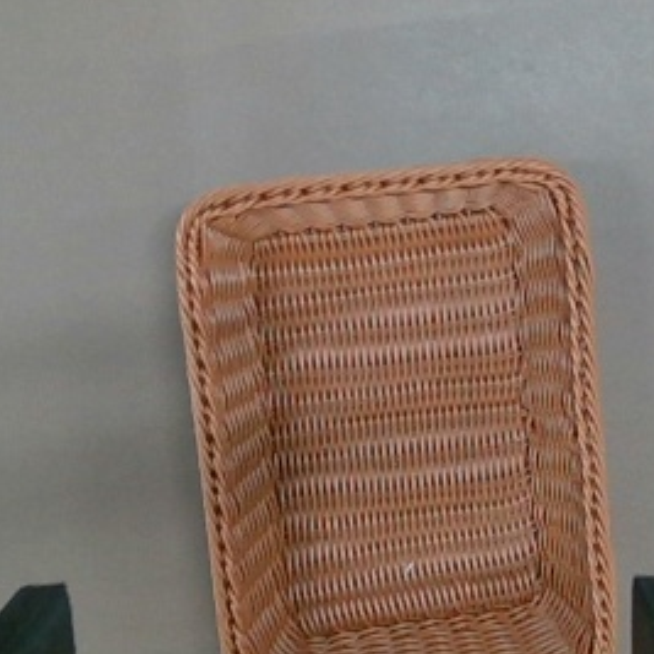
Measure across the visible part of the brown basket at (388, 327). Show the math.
Physical span ≈ 23.9 cm
Opposite edges: (201, 464), (599, 424)
Apparent span = √((599 - 201)² + (464 - 424)²) = 400 px
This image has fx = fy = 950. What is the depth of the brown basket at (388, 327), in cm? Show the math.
Distance from the camera = focal length · physical span / apparent span = 950 · 23.9 / 400 = 56.8 cm
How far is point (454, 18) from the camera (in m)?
0.609
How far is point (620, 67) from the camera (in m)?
0.613
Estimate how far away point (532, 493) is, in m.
0.626
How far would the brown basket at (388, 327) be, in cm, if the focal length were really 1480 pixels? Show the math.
Distance from the camera = focal length · physical span / apparent span = 1480 · 23.9 / 400 = 88.4 cm
